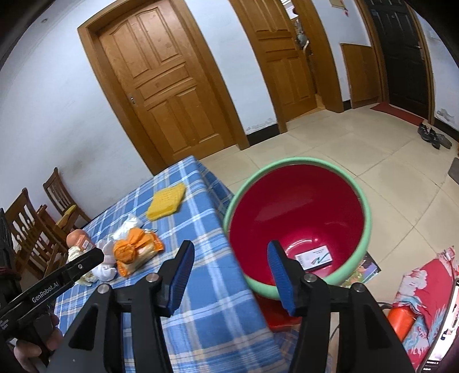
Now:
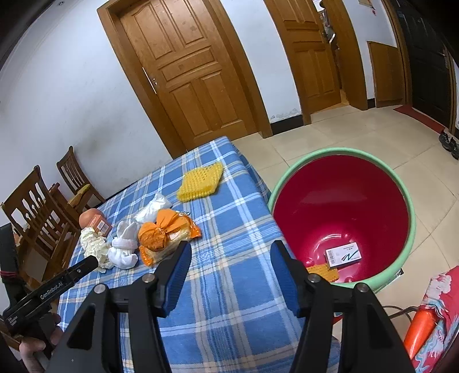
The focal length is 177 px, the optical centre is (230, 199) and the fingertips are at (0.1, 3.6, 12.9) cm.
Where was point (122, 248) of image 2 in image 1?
[102, 263]
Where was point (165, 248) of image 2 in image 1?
[135, 261]
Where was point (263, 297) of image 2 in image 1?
[209, 299]
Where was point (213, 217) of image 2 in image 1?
[174, 233]
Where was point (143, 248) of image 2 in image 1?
[119, 261]
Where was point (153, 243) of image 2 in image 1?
[124, 257]
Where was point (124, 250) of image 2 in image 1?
[105, 264]
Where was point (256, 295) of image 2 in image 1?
[205, 297]
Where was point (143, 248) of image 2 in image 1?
[119, 262]
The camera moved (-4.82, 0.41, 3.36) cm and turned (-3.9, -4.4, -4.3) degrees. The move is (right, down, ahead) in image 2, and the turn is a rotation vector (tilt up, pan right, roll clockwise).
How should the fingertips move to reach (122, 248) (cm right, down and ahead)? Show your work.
In image 1: (102, 263)
Lens distortion: too large to triangulate
Depth by eye ≈ 23.0 cm
Right of the camera ≈ -16.8 cm
Down from the camera ≈ 7.7 cm
Offset = (right, down, depth) − fingertips = (-16.8, 7.7, 23.0) − (0.1, 3.6, 12.9) = (-16.9, 4.1, 10.1) cm
Is that point where the fingertips would close? no
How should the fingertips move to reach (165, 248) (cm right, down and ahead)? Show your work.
In image 1: (135, 261)
Lens distortion: too large to triangulate
Depth by eye ≈ 21.8 cm
Right of the camera ≈ -8.6 cm
Down from the camera ≈ 6.5 cm
Offset = (right, down, depth) − fingertips = (-8.6, 6.5, 21.8) − (0.1, 3.6, 12.9) = (-8.7, 2.9, 8.9) cm
Is that point where the fingertips would close? no
